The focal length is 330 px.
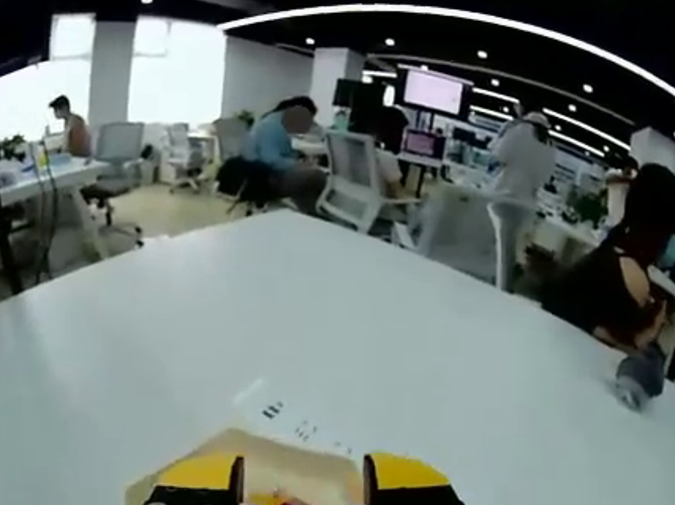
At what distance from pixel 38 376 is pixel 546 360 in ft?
2.529

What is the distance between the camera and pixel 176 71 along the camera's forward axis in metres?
4.181

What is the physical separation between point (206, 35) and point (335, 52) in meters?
2.316

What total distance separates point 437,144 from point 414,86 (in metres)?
0.503

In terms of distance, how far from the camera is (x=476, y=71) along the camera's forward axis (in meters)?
5.102

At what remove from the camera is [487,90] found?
5.462m

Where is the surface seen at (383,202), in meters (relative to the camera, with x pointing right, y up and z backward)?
(0.239, 0.261, -1.720)

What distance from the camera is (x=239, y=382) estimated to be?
0.347m

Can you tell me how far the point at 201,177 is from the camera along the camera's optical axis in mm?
4083

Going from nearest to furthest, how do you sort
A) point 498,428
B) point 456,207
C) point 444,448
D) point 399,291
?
1. point 444,448
2. point 498,428
3. point 399,291
4. point 456,207

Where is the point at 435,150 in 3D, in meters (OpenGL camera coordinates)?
(0.794, 0.836, -2.546)

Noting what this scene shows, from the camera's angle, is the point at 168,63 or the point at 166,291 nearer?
the point at 166,291

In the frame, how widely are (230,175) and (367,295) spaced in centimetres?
190.8

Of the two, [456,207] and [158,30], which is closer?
[456,207]

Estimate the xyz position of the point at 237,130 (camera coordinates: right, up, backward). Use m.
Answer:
(-0.767, 1.005, -2.481)

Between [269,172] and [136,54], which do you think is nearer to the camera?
[269,172]

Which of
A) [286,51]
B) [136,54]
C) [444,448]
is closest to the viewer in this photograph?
[444,448]

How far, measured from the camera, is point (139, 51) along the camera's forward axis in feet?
11.693

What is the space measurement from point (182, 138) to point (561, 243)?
4381 millimetres

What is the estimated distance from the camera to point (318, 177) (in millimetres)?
2317

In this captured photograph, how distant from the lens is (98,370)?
12.08 inches

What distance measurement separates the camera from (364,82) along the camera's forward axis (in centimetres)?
342.4

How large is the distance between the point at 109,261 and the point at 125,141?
7.501ft
